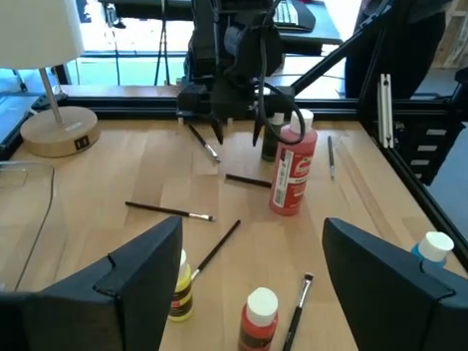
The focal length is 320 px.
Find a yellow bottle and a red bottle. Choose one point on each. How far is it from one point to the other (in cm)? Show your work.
Yellow bottle: pixel (180, 312), depth ≈ 35.1 cm
Red bottle: pixel (260, 317), depth ≈ 27.3 cm
Difference in the image plane ≈ 8.3 cm
Depth difference = 35.1 - 27.3 = 7.8 cm
Straight-line distance = sqrt(difference in the image plane^2 + depth difference^2) = sqrt(8.3^2 + 7.8^2) = 11.4 cm
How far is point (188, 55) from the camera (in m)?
0.617
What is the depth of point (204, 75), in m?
0.621
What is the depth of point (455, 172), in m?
2.050
